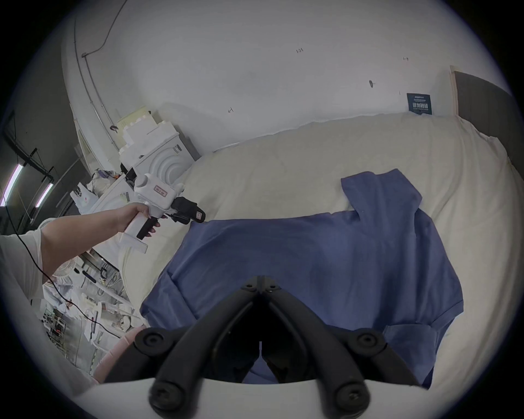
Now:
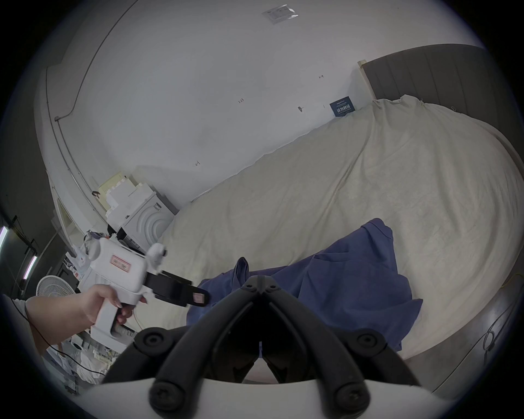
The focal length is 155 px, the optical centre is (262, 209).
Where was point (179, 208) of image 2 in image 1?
[201, 154]
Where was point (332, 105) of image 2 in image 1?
[408, 95]
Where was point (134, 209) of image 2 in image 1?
[150, 149]
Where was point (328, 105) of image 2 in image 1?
[405, 93]
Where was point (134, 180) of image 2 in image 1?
[158, 117]
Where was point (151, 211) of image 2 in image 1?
[169, 153]
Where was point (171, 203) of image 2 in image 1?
[194, 147]
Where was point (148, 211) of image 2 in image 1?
[166, 152]
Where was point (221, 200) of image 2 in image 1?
[243, 166]
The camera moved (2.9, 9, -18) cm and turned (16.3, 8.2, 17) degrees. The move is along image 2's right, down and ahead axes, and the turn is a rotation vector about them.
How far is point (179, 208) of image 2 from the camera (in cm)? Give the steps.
Match in image 1: (201, 154)
Lens distortion: too large to triangulate
Depth: about 163.7 cm
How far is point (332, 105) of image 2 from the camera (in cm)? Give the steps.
Match in image 1: (408, 95)
Lens distortion: too large to triangulate
Depth: about 90.5 cm
